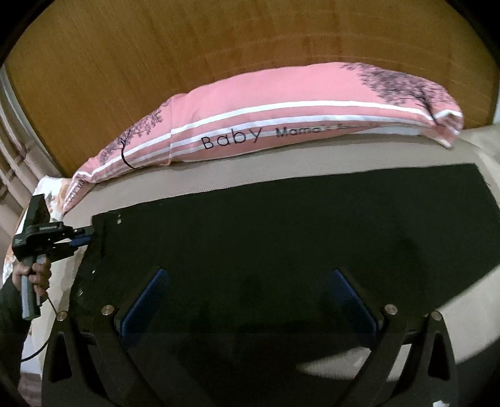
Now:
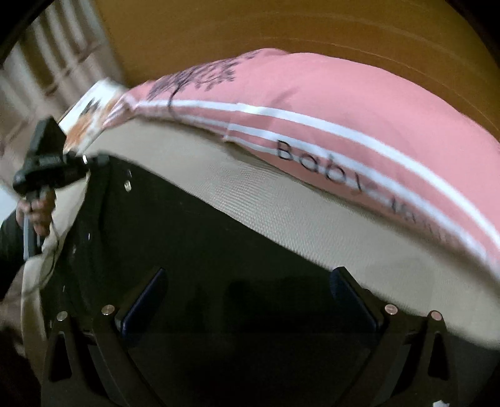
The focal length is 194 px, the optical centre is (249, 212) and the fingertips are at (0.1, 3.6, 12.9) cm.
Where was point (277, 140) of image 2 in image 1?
[200, 138]
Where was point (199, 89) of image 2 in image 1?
[142, 136]
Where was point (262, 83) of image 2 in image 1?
[181, 113]
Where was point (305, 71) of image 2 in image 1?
[202, 96]
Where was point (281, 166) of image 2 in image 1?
[209, 156]
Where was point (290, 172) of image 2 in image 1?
[216, 157]
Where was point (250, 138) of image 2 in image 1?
[185, 147]
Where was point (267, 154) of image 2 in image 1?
[199, 151]
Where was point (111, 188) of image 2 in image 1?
[107, 231]
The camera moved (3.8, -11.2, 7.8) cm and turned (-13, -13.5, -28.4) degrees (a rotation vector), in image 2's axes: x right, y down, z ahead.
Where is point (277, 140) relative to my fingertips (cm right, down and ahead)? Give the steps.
Same point in image 1: (200, 138)
Lens distortion: too large to triangulate
Depth ≈ 16.4 cm
Right of the camera ≈ 2.5 cm
Down from the camera ≈ -6.5 cm
Offset = (right, down, depth) - fingertips = (2.5, -6.5, 16.4) - (0.1, 3.6, 12.9) = (2.4, -10.1, 3.5) cm
Would the fingertips close on that exact spot? no
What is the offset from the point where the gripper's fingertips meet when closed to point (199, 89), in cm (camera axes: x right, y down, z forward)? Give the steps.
Same point in image 1: (142, 136)
Lens distortion: too large to triangulate
Depth ≈ 19.6 cm
Right of the camera ≈ -6.1 cm
Down from the camera ≈ -15.1 cm
Offset = (right, down, depth) - fingertips = (-6.1, -15.1, 19.6) - (0.1, 3.6, 12.9) = (-6.2, -18.7, 6.7) cm
Would the fingertips close on that exact spot? no
